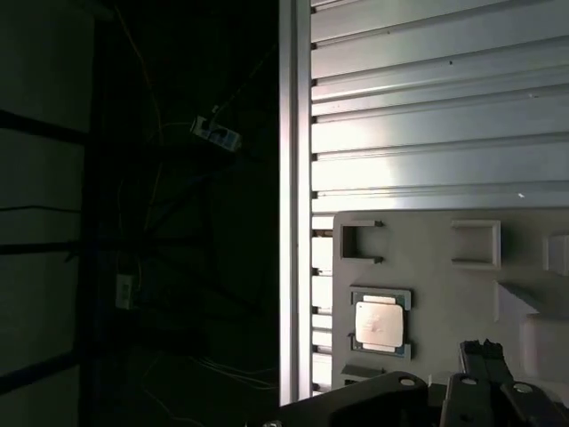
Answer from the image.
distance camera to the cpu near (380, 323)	30.4 centimetres.
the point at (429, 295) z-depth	30.0 centimetres.
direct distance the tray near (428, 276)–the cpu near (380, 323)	5.7 centimetres.
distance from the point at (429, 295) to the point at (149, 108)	147.0 centimetres.
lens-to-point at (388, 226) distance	31.5 centimetres.
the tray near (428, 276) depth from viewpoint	30.1 centimetres.
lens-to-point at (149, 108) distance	148.3 centimetres.
